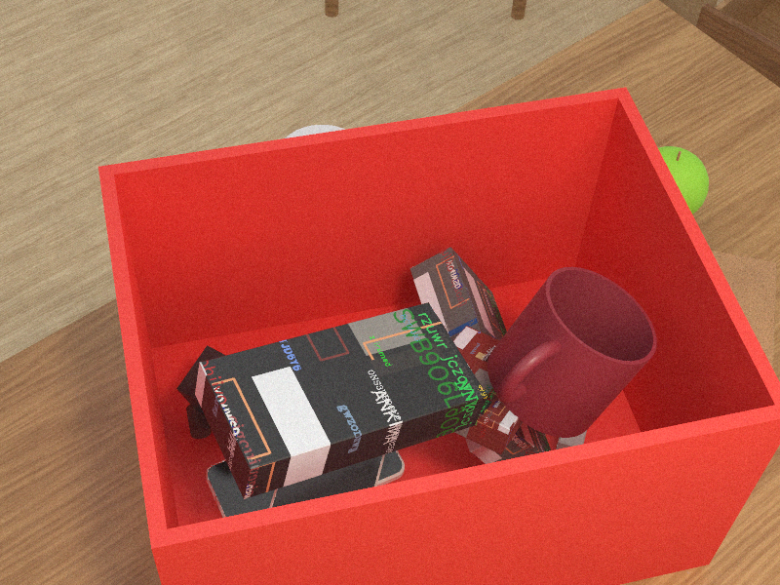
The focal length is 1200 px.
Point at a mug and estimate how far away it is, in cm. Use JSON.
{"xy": [565, 362], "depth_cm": 79.8}
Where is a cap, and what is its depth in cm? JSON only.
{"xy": [197, 423], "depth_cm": 95.9}
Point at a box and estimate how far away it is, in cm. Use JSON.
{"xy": [336, 398], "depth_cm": 77.3}
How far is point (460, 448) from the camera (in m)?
0.97
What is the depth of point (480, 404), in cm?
80.5
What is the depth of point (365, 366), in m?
0.80
